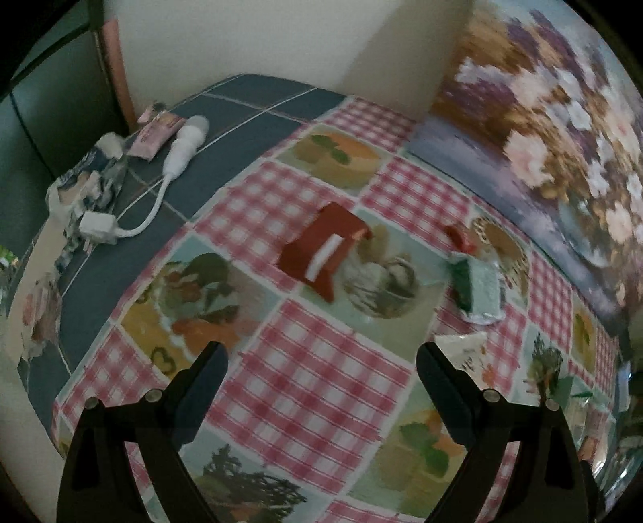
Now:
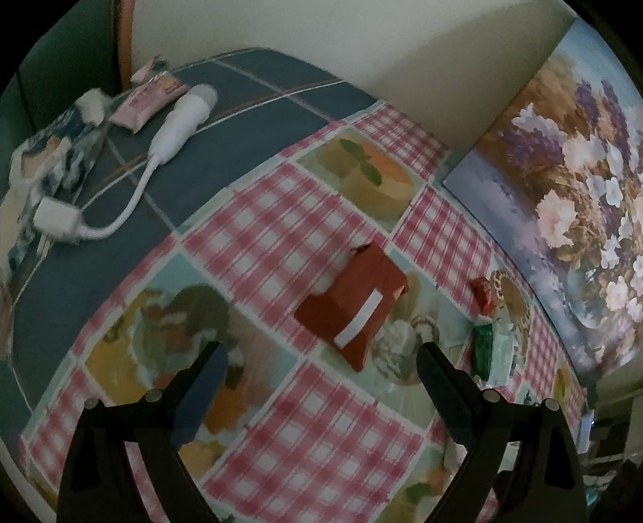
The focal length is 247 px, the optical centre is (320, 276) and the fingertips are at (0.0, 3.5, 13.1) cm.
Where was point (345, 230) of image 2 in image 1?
[316, 200]
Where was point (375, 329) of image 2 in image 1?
[336, 264]
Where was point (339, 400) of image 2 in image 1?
[318, 330]
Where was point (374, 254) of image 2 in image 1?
[332, 209]
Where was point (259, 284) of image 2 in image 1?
[250, 246]
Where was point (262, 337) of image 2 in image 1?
[252, 283]
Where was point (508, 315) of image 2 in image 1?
[497, 258]
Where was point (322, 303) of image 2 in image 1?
[289, 250]
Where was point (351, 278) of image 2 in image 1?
[314, 229]
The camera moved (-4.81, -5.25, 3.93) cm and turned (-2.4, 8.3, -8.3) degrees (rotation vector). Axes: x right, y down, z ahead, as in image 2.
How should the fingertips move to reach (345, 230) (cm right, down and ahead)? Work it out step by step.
Same point in image 1: (316, 200)
Lens distortion: small
Corrected for the turn = (316, 200) rotated by (2.4, -8.3, 8.3) degrees = (292, 185)
Shift in x = 292 - 345 = -53 px
Pixels from centre = 292 - 320 = -28 px
Depth = (focal length × move right - pixels from centre × move ahead) / shift = (247 × (-4.81) - (-28) × 3.93) / (-53) = (-1188.07 - (-110.04)) / (-53) = -1078.03 / (-53) = 20.3 cm
Right of the camera = (x - centre x) × depth / focal length = (345 - 320) × 20.3 / 247 = 2.1 cm
Down from the camera = (y - centre y) × depth / focal length = (230 - 276) × 20.3 / 247 = -3.8 cm
Offset = (right, down, depth) - fingertips = (2.1, -3.8, 20.3) - (0.0, 3.5, 13.1) = (2.1, -7.3, 7.2) cm
Between the fingers? no
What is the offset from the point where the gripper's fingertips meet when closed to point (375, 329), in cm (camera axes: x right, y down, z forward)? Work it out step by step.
Same point in image 1: (336, 264)
Lens distortion: small
Corrected for the turn = (336, 264) rotated by (2.4, -8.3, 8.3) degrees = (303, 253)
Shift in y = 253 - 329 = -76 px
Pixels from centre = 253 - 276 = -23 px
Depth = (focal length × move down - pixels from centre × move ahead) / shift = (247 × (-5.25) - (-23) × 3.93) / (-76) = (-1296.75 - (-90.39)) / (-76) = -1206.36 / (-76) = 15.9 cm
Right of the camera = (x - centre x) × depth / focal length = (375 - 320) × 15.9 / 247 = 3.5 cm
Down from the camera = (y - centre y) × depth / focal length = (329 - 276) × 15.9 / 247 = 3.4 cm
Offset = (right, down, depth) - fingertips = (3.5, 3.4, 15.9) - (0.0, 3.5, 13.1) = (3.5, -0.1, 2.8) cm
Between the fingers? no
